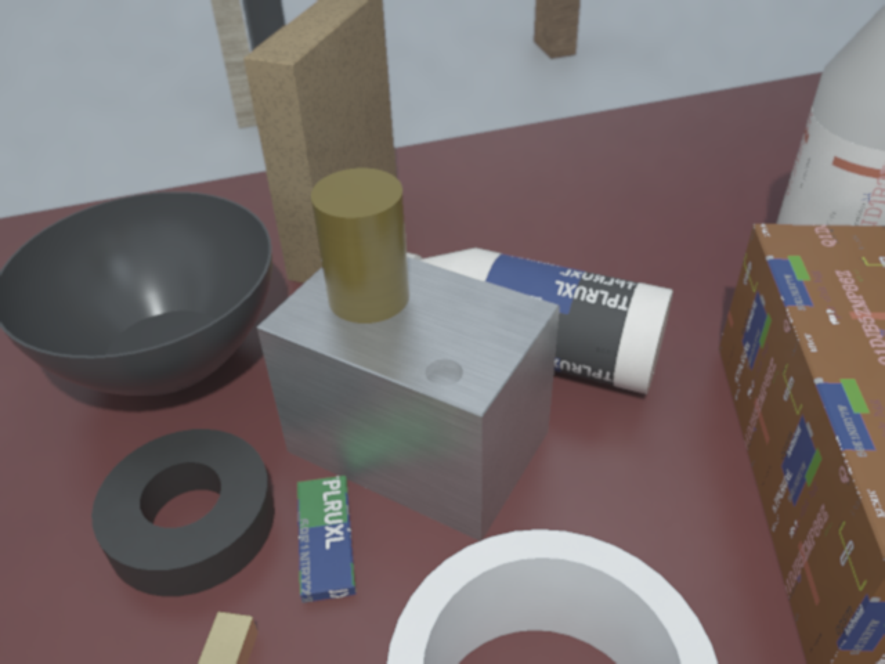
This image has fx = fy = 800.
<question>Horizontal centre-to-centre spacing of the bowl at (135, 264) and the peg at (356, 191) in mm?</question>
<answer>118 millimetres</answer>
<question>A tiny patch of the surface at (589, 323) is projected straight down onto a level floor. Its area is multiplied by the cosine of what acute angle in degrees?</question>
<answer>45 degrees</answer>
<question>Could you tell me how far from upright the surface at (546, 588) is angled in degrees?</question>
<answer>0 degrees</answer>
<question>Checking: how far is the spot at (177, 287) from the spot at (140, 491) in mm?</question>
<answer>134 millimetres</answer>
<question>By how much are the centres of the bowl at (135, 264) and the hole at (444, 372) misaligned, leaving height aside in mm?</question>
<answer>165 millimetres</answer>
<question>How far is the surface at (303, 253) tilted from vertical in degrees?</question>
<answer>0 degrees</answer>
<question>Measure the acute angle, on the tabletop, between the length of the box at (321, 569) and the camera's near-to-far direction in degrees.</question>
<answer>7 degrees</answer>
